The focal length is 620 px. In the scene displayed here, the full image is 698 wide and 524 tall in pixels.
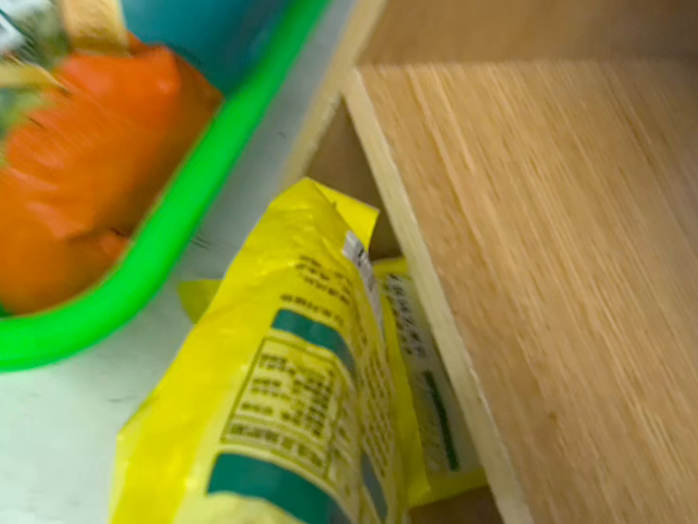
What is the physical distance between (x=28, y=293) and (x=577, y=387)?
0.755 feet

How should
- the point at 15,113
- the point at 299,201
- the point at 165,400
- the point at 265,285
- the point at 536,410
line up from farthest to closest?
the point at 15,113 → the point at 536,410 → the point at 299,201 → the point at 265,285 → the point at 165,400

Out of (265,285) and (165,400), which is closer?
(165,400)

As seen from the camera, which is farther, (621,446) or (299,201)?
(621,446)

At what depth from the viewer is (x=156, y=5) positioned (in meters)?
0.24

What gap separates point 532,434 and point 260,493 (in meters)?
0.11

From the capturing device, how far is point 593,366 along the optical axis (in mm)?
184

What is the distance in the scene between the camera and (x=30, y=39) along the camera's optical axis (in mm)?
234

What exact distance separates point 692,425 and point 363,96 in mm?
136

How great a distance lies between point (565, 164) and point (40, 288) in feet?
0.73

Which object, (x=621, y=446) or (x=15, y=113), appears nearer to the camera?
(x=621, y=446)

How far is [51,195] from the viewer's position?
253mm

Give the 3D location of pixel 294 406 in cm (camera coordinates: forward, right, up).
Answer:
(8.5, -0.8, -1.9)

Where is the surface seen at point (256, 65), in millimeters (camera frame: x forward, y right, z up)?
(299, -44, 85)

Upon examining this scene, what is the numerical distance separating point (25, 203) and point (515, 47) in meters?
0.20

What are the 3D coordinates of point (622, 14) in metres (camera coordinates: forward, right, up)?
(0.231, 0.095, 0.080)

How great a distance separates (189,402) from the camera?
0.09 metres

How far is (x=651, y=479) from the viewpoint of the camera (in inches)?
6.82

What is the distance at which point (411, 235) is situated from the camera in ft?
0.61

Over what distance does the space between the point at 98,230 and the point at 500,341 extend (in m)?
0.18

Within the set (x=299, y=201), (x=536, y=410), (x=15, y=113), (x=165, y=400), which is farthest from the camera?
(x=15, y=113)

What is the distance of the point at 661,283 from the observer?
0.21m

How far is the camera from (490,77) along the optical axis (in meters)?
0.22
